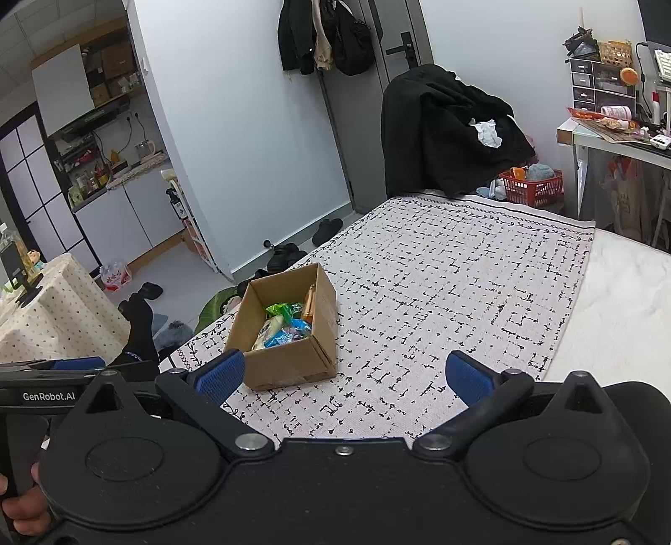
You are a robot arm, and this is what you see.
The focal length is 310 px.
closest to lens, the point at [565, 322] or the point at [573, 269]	point at [565, 322]
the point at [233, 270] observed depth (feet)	5
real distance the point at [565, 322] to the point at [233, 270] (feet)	5
